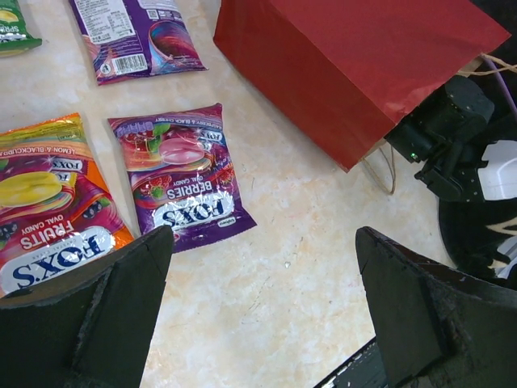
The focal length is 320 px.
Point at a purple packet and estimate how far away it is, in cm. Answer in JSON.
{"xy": [135, 38], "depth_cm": 36.2}
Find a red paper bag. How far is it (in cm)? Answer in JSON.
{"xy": [347, 66], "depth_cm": 31.6}
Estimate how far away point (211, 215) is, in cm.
37.8
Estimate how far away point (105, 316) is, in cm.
8.8
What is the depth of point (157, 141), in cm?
35.9
